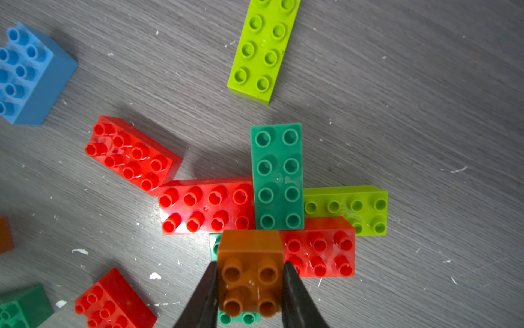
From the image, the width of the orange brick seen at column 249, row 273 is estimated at 2.8 cm.
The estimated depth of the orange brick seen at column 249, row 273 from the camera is 7.8 cm.
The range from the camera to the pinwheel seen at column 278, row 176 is 11.6 cm.
